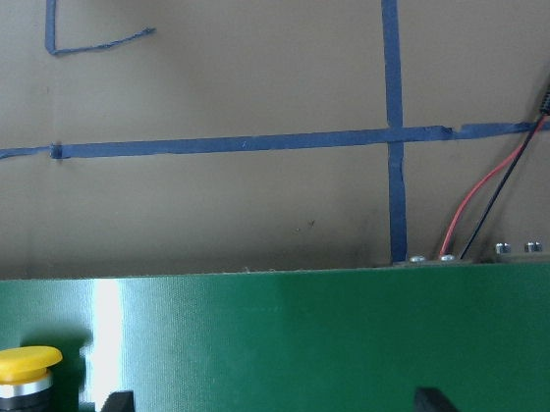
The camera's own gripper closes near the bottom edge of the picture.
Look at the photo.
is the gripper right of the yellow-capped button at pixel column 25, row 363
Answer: Yes.
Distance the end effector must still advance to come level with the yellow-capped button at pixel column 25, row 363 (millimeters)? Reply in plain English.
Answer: 72 millimetres in the pointing direction.
